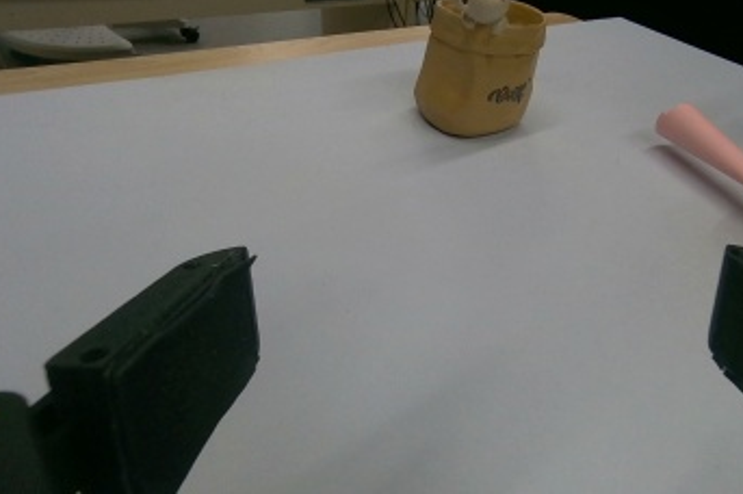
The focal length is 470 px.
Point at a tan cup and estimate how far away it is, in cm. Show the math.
Location: (473, 87)
Opposite edges: (425, 53), (530, 79)
Apparent span = √((530 − 425)² + (79 − 53)²) = 108 px
Real span ≈ 7.4 cm
Depth = focal length × real span / apparent span = 470 × 7.4 / 108 = 32.2 cm
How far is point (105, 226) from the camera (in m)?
0.22
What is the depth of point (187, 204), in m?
0.24
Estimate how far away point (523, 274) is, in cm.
23.5
